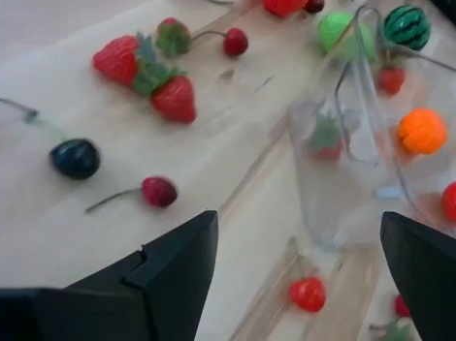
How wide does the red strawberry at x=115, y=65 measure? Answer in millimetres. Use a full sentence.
Measured across, the red strawberry at x=115, y=65 comes to 26 millimetres.
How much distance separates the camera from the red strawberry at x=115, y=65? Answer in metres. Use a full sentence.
The red strawberry at x=115, y=65 lies at roughly 0.21 metres from the camera.
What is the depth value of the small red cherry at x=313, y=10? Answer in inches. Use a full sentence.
The distance from the camera to the small red cherry at x=313, y=10 is 14 inches.
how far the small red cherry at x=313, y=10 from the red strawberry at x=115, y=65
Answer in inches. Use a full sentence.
Going straight from the small red cherry at x=313, y=10 to the red strawberry at x=115, y=65 covers 10 inches.
